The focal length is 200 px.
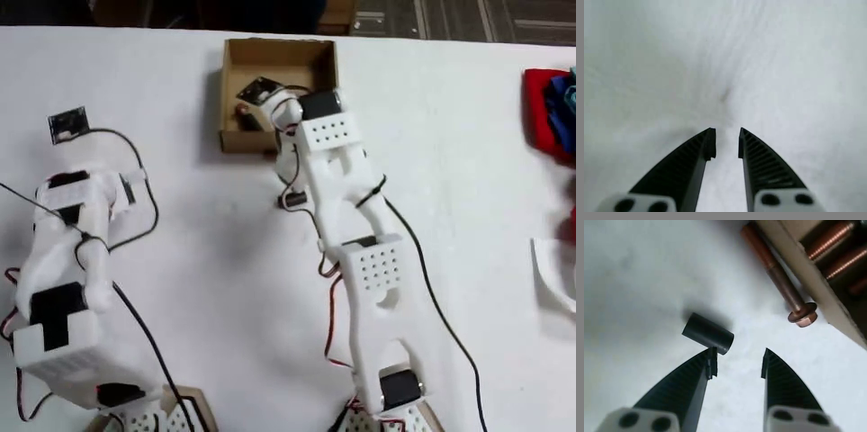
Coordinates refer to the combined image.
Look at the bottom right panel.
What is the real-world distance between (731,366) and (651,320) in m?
0.070

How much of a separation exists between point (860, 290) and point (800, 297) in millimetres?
38

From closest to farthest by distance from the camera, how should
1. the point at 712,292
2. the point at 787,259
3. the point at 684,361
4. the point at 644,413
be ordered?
1. the point at 644,413
2. the point at 787,259
3. the point at 712,292
4. the point at 684,361

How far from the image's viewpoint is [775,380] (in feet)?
0.325

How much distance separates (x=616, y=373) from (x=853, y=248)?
19.3 centimetres

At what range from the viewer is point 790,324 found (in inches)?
5.77

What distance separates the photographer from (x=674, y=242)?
126 mm

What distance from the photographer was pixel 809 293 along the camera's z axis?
0.132 meters

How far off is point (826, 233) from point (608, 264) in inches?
5.44

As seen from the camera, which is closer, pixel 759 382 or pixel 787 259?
pixel 787 259

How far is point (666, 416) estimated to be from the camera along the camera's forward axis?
0.074 metres

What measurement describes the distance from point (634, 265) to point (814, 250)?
0.115m

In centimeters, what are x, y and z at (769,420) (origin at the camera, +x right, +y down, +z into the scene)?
(1.4, 3.4, 7.3)

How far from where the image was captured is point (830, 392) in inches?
6.70

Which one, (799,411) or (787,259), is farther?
(787,259)

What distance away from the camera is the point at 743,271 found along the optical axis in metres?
0.132

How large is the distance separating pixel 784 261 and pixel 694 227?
59mm

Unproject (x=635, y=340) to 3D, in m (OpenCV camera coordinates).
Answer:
(-0.071, 0.011, 0.152)

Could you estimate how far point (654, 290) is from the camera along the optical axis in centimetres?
13.7

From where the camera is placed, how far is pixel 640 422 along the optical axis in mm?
70

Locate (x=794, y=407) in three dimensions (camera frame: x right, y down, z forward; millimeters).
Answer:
(26, 33, 81)

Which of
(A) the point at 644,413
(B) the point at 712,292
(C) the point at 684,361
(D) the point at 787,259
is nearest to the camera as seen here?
(A) the point at 644,413
